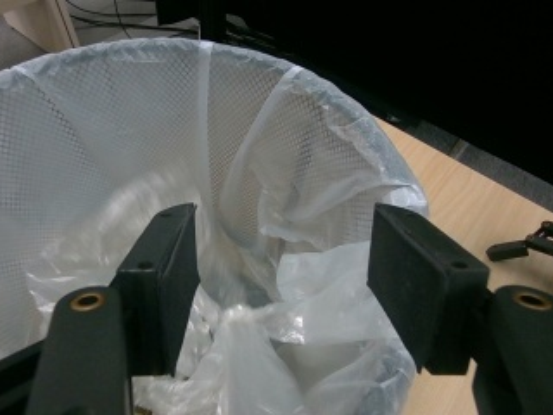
(1) How far does point <108, 199> lie from the point of view of this shot (cm)? A rough figure will do.
Solution: About 27 centimeters
(2) Point <26, 154>: less than 10 centimeters from camera? (yes/no)
Solution: No
(3) dist point <185, 120> to point <502, 303> (cm)? A rough figure will do.
Solution: About 22 centimeters
(4) Is point <185, 120> more remote from the camera than point <502, 303>? (yes/no)
Solution: Yes
(5) What is the distance between the camera and point <63, 320> (cm)? A rough figure will do.
Solution: About 6 centimeters
(6) Depth ordering question: point <462, 325> in front of point <90, 211> relative to the camera? (yes/no)
Solution: Yes
(7) I need the actual distance from point <462, 325> to point <108, 199>, not the on-screen one. Use cm. A rough figure will do.
Solution: About 25 centimeters
